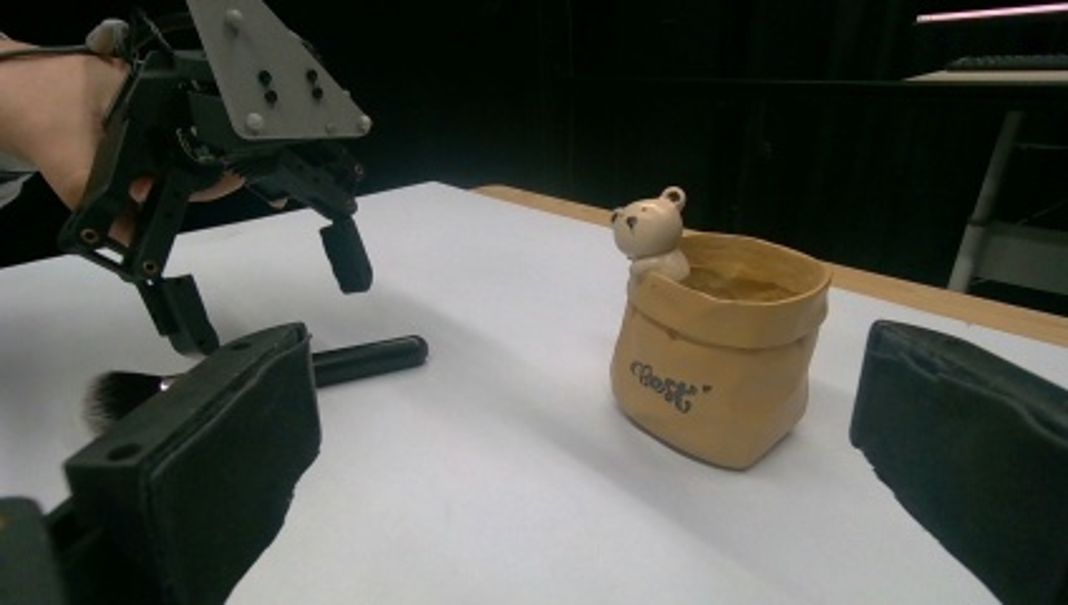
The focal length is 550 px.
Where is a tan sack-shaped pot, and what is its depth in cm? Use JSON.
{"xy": [719, 361], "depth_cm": 20.4}
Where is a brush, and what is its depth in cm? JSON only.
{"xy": [371, 359], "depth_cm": 29.7}
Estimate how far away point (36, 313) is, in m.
0.389
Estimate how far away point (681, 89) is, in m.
1.210
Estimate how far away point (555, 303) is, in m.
0.380
